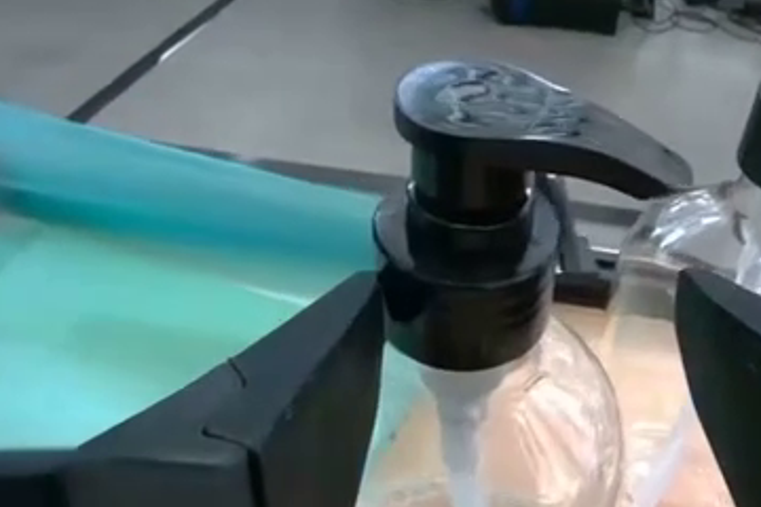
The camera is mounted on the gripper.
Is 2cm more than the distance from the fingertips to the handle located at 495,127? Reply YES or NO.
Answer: NO.
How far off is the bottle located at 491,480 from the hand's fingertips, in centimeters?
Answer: 3.5cm.
